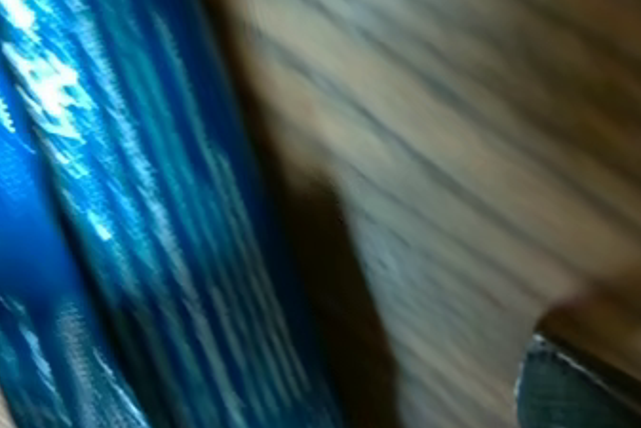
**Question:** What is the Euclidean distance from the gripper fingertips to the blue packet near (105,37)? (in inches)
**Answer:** ~2.1 inches

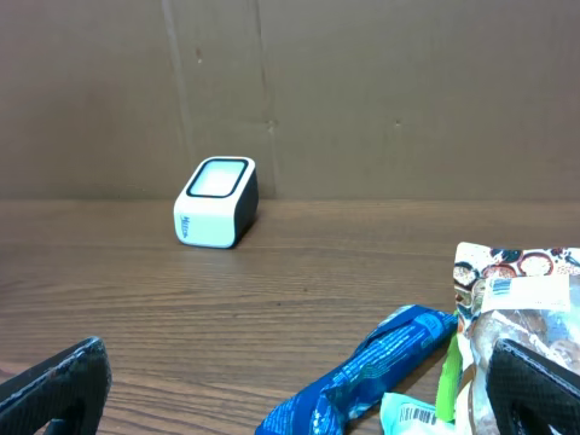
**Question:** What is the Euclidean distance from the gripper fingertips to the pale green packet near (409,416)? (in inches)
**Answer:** ~8.1 inches

